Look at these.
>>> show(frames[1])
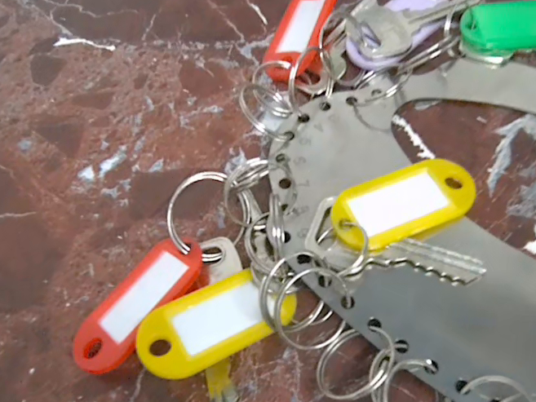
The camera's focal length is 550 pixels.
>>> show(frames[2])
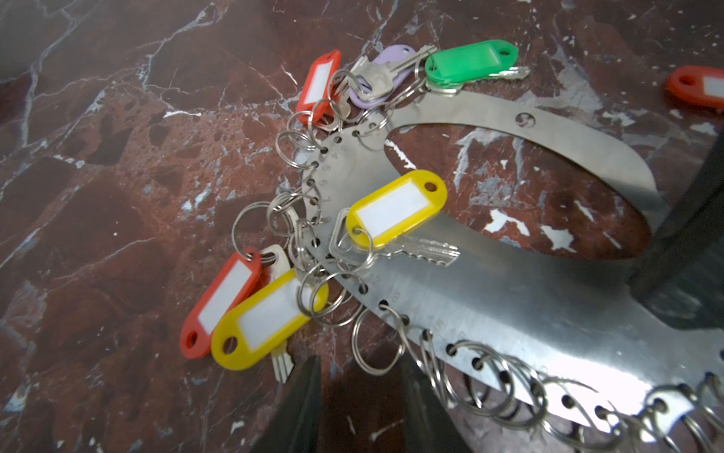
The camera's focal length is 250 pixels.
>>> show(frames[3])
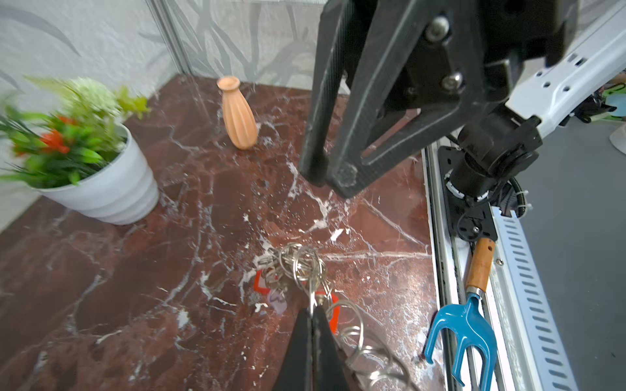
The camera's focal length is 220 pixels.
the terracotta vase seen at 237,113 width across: 0.055 metres.
